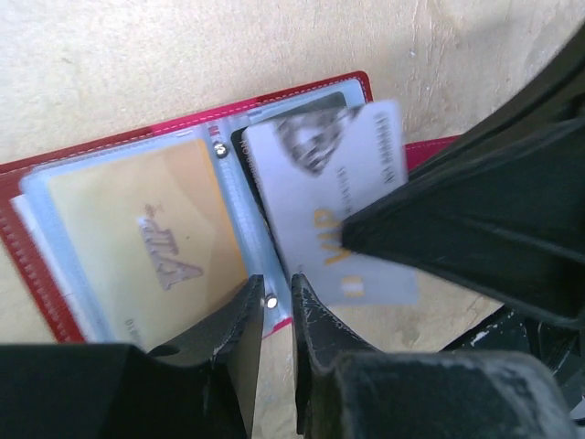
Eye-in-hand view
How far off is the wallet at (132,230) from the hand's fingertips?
0.059 meters

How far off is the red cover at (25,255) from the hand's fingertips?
0.091 meters

